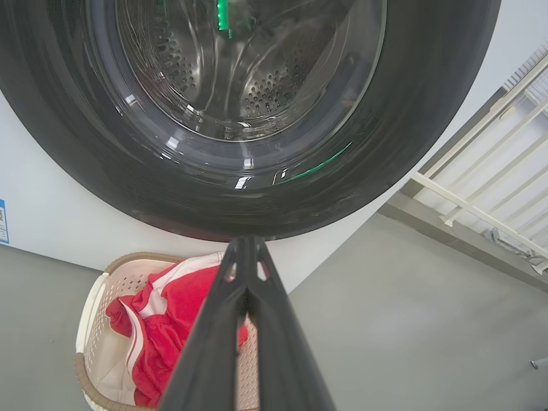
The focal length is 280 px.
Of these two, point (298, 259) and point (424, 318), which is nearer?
point (298, 259)

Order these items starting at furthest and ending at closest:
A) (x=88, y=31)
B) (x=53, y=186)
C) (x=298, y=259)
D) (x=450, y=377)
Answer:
(x=450, y=377) > (x=298, y=259) > (x=53, y=186) > (x=88, y=31)

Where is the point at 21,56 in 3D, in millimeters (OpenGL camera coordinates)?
(-252, 149, -240)

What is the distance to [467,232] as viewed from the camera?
1747mm

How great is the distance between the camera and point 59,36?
245 millimetres

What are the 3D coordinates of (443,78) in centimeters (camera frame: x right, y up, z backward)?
(17.4, 13.1, -29.5)

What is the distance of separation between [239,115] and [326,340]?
60.4 cm

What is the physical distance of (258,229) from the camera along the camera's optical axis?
1.340ft

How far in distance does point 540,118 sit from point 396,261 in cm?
93.4

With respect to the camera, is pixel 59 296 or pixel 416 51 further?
pixel 59 296

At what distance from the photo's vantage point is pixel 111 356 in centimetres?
40.6

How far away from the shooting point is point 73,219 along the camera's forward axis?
1.369 feet

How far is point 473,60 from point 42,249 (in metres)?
0.677

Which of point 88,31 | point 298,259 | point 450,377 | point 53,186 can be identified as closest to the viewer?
point 88,31

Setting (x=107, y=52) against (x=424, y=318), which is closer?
(x=107, y=52)

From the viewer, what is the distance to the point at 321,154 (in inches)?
14.35

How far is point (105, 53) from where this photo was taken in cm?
29.1

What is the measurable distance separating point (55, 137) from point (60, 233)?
21.8cm

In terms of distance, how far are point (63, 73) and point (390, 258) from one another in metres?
1.247

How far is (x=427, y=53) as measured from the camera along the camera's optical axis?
0.930ft

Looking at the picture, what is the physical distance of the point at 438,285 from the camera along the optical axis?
1263mm

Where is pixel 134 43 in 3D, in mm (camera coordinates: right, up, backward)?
(-166, 194, -307)

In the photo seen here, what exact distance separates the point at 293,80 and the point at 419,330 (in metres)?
0.958
